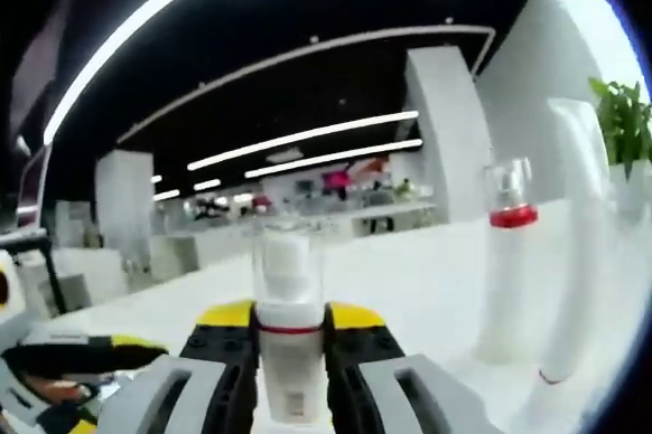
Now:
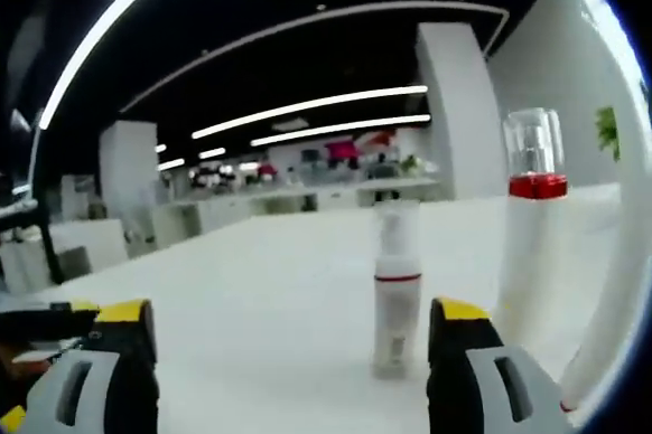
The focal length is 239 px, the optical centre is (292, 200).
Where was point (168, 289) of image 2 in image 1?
hidden
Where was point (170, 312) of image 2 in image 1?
hidden
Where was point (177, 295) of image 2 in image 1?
hidden
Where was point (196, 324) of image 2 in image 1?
hidden
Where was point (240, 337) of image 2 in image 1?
hidden
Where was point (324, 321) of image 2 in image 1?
hidden
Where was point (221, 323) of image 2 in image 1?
hidden
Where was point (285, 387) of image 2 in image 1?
hidden
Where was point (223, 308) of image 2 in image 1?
hidden
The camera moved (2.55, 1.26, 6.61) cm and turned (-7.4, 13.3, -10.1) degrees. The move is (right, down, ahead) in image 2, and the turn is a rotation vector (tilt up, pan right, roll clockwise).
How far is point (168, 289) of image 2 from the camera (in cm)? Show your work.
In image 1: hidden, so can't triangulate
Estimated depth ≈ 25.7 cm
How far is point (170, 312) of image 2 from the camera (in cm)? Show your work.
In image 1: hidden, so can't triangulate
Estimated depth ≈ 20.8 cm
